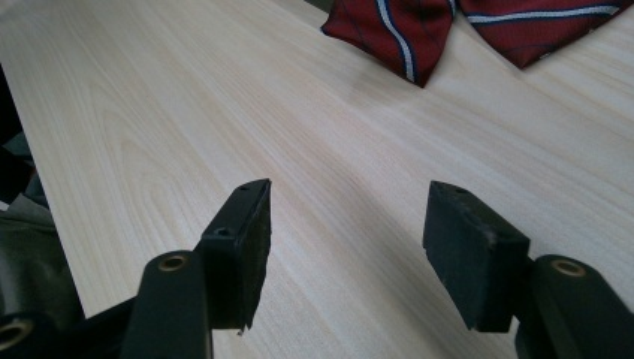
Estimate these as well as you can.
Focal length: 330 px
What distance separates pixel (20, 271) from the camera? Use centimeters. I'd say 25.6 centimeters.
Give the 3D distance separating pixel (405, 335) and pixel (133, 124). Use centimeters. The distance is about 22.0 centimeters.
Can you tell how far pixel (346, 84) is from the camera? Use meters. That's 0.186 meters.
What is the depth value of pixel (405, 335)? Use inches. About 5.1 inches.
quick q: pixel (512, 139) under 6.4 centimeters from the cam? no
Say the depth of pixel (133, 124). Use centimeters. Around 23.1 centimeters.
